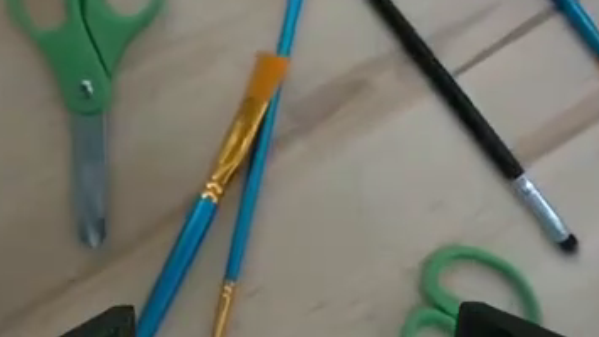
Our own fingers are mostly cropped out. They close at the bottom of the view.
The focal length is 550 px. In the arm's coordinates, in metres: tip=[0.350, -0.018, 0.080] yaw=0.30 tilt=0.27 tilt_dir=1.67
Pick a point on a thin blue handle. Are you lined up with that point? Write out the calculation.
Thin blue handle: at (196, 226)
Where the gripper would land: (261, 261)
Gap right in the picture ≈ -0.024 m
Gap up in the picture ≈ 0.014 m
Picture right, in the arm's axes = (cos(yaw), sin(yaw)) = (cos(0.30), sin(0.30)) = (0.955, 0.296)
Picture up, in the arm's axes = (-sin(yaw), cos(yaw)) = (-0.296, 0.955)
Move = gap right × picture right + gap up × picture up = -0.024 × (0.955, 0.296) + 0.014 × (-0.296, 0.955) = (-0.027, 0.006) m
Goal = tip + move = (0.350, -0.018) + (-0.027, 0.006) = (0.323, -0.012) m
Distance to move = √((-0.027)² + 0.006²) = 0.028 m
Lined up (within 0.02 m)? 0.028 ≥ 0.02, so no
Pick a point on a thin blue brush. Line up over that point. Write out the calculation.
Thin blue brush: at (252, 191)
Where the gripper would land: (261, 261)
Gap right in the picture ≈ -0.003 m
Gap up in the picture ≈ 0.026 m
Picture right, in the arm's axes = (cos(yaw), sin(yaw)) = (cos(0.30), sin(0.30)) = (0.955, 0.296)
Picture up, in the arm's axes = (-sin(yaw), cos(yaw)) = (-0.296, 0.955)
Move = gap right × picture right + gap up × picture up = -0.003 × (0.955, 0.296) + 0.026 × (-0.296, 0.955) = (-0.011, 0.024) m
Goal = tip + move = (0.350, -0.018) + (-0.011, 0.024) = (0.339, 0.006) m
Distance to move = √((-0.011)² + 0.024²) = 0.026 m
Lined up before the move (within 0.02 m)? 0.026 ≥ 0.02, so no
